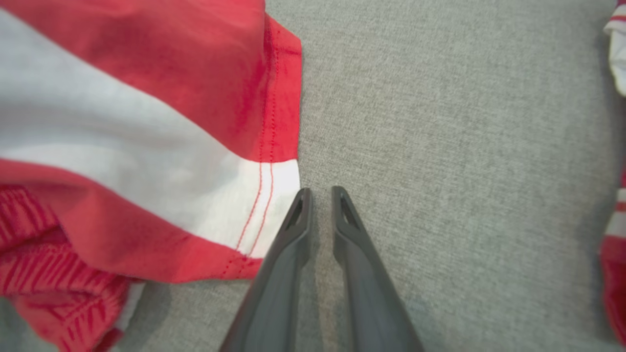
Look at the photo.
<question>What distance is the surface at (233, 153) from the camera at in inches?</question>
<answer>roughly 3.8in</answer>
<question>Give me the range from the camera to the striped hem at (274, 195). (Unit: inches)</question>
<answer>roughly 3.9in</answer>
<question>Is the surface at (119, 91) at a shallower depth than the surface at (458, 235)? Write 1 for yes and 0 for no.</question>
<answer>1</answer>
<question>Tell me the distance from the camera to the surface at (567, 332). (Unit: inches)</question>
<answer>roughly 2.8in</answer>
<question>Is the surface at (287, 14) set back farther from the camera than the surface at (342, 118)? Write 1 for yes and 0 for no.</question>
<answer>1</answer>
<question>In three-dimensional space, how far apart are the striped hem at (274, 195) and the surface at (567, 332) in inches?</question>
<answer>roughly 4.3in</answer>
